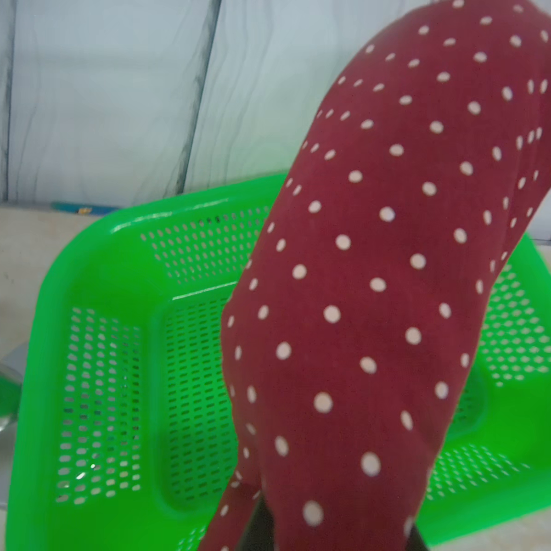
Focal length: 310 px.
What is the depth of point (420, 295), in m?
0.079
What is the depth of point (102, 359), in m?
0.253
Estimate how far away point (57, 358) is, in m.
0.219
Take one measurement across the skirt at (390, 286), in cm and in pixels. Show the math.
Real span ≈ 7.1 cm
Opposite edges: (260, 233), (482, 324)
Span in the image = sqrt((482 - 260)^2 + (324 - 233)^2) = 240 px
